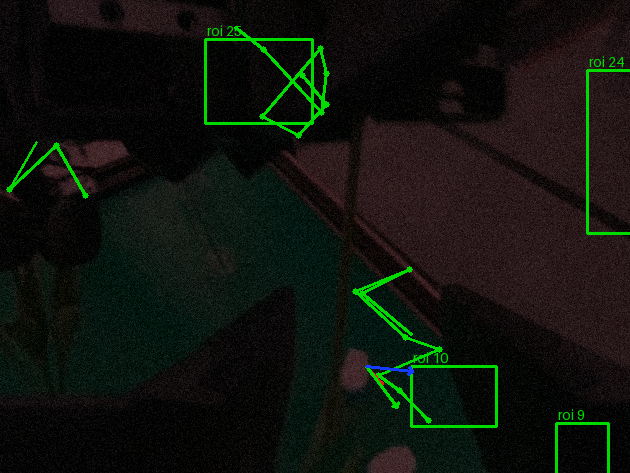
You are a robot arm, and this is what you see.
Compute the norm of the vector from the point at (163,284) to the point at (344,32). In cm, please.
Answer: 54.9 centimeters
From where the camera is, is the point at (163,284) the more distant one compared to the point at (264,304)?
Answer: yes
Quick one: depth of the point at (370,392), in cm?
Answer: 47.0 centimeters
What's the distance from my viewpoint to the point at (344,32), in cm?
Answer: 12.9 centimeters
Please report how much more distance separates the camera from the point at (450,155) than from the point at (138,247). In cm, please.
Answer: 140.3 centimeters
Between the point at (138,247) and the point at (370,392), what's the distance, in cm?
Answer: 42.3 centimeters
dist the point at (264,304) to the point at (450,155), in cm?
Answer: 213.3 centimeters
